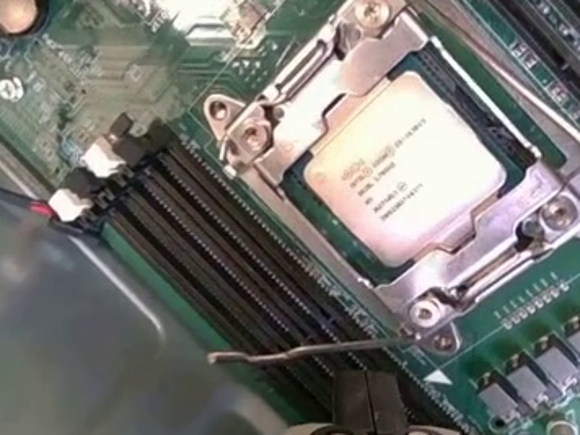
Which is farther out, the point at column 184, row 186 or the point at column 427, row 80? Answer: Comparing the point at column 184, row 186 with the point at column 427, row 80, the object at greater depth is the point at column 184, row 186.
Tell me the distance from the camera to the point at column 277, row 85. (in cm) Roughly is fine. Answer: Measured from the camera, the point at column 277, row 85 is 17cm away.
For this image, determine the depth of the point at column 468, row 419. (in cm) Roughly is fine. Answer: The point at column 468, row 419 has a depth from the camera of 20cm.
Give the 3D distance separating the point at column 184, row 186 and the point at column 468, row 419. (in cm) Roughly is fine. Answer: The point at column 468, row 419 lies at a distance from the point at column 184, row 186 of about 11cm.
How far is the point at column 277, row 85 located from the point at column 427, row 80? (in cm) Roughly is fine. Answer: The segment joining the point at column 277, row 85 and the point at column 427, row 80 has a length of 4cm.
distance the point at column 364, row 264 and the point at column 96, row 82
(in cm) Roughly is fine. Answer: A straight line from the point at column 364, row 264 to the point at column 96, row 82 would be 10cm long.
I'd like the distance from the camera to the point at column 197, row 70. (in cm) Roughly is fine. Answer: The distance between the lens and the point at column 197, row 70 is 18cm.
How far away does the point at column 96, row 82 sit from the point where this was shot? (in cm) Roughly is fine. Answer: The depth at the point at column 96, row 82 is 20cm.
